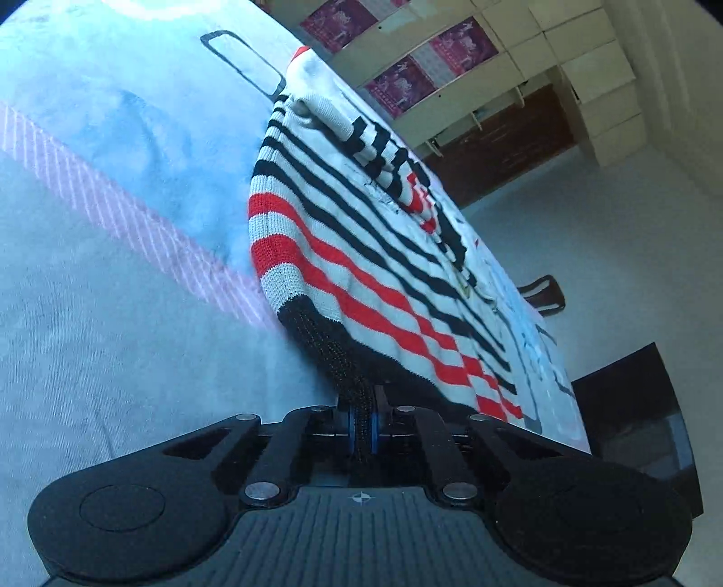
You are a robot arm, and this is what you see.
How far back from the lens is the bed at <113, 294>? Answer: Roughly 0.092 m from the viewpoint.
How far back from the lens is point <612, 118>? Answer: Roughly 2.177 m from the viewpoint.
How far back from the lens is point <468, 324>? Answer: Roughly 0.372 m from the viewpoint.
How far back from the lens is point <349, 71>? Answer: Roughly 2.139 m from the viewpoint.
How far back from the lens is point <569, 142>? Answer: Roughly 2.879 m from the viewpoint.
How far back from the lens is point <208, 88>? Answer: Roughly 0.182 m from the viewpoint.
